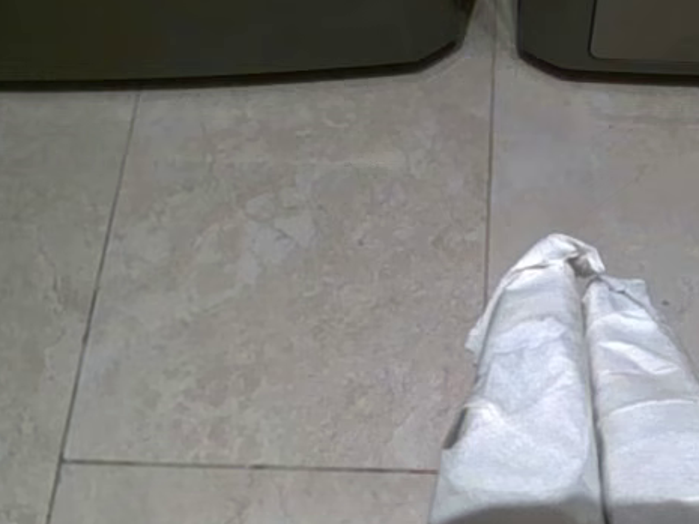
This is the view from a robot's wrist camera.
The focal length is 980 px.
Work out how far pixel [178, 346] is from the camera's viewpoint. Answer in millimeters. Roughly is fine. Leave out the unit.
867
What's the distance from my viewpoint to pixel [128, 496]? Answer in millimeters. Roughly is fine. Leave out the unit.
810
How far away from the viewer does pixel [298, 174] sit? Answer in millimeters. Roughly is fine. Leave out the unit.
935
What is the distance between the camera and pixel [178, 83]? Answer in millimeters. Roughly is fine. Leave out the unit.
1001
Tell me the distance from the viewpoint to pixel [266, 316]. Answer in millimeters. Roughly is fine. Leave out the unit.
869
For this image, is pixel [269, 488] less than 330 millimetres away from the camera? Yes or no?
No
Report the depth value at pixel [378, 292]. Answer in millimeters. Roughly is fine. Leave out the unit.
865
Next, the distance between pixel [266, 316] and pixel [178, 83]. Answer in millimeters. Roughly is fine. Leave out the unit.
273
